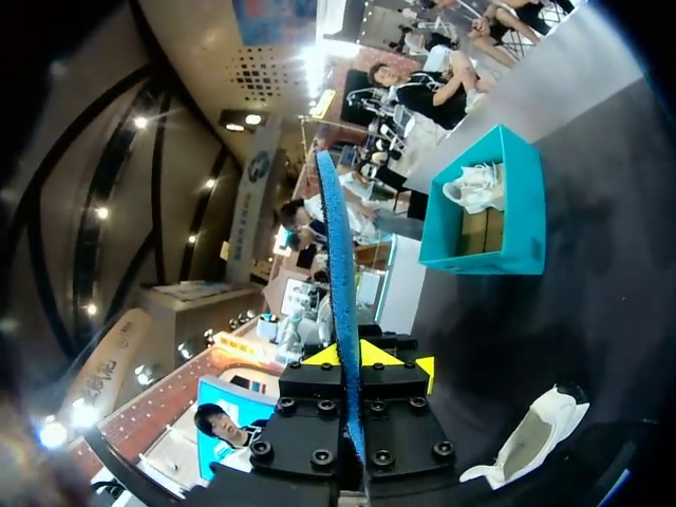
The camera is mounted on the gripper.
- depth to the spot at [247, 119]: 5.0 metres
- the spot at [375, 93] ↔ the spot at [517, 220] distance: 6.1 metres
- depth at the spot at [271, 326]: 2.0 metres
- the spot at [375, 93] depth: 4.7 metres
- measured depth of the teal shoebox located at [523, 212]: 0.3 metres
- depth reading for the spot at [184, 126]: 3.5 metres
